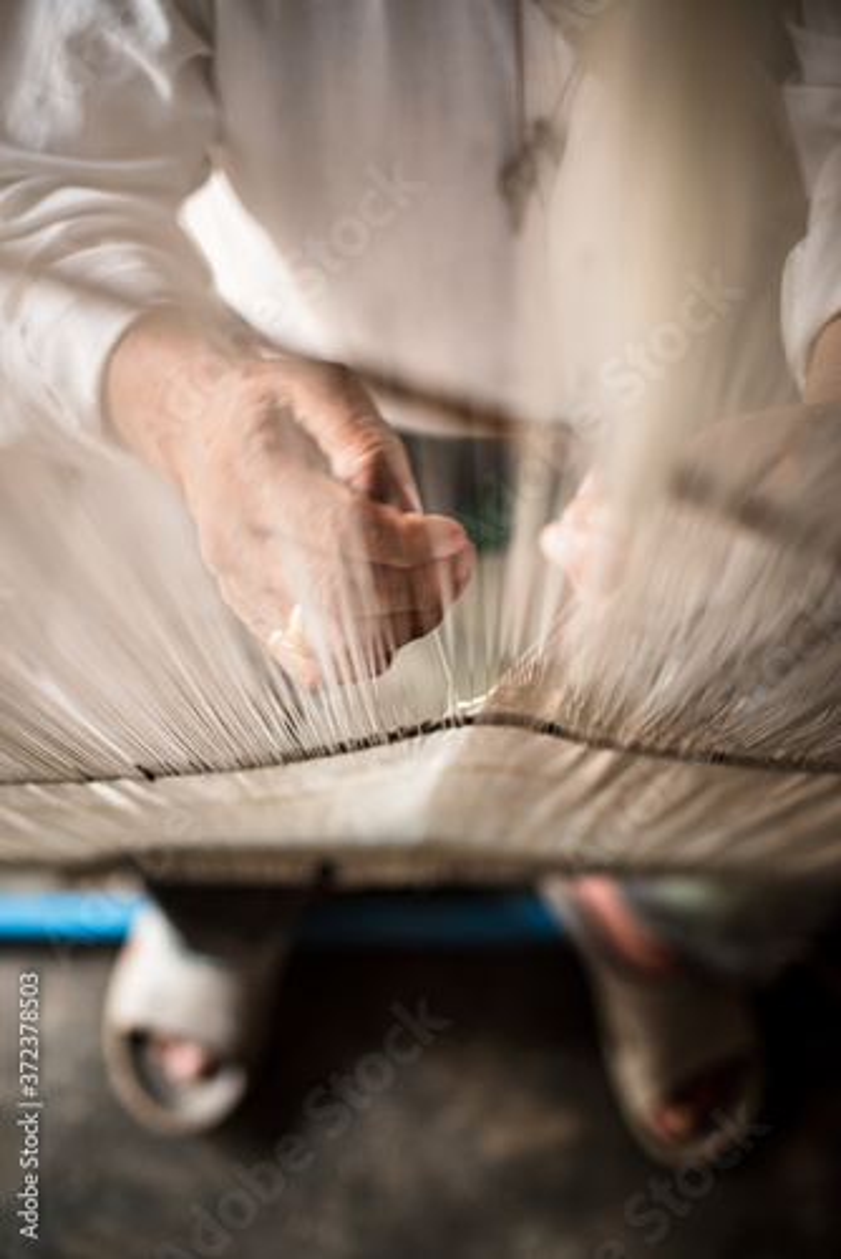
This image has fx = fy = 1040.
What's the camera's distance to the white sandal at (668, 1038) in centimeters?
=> 69.8cm
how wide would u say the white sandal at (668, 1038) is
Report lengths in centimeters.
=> 10.8cm
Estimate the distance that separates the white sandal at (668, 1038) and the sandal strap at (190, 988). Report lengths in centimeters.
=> 32.3cm
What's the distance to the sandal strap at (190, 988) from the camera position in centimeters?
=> 69.7cm
